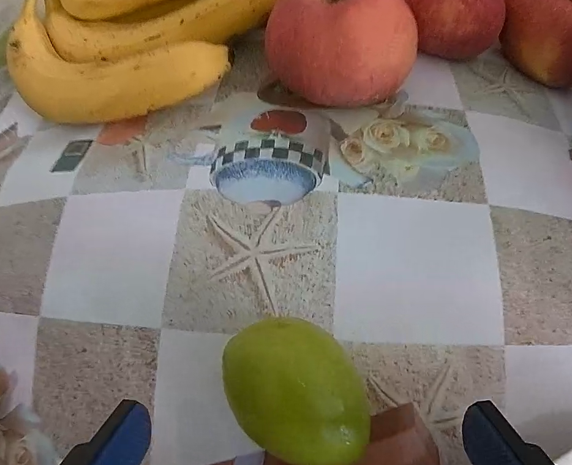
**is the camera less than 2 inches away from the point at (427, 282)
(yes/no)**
No.

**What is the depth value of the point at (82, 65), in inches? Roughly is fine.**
7

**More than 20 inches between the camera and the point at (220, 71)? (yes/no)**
No.

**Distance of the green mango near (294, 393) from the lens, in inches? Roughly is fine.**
4

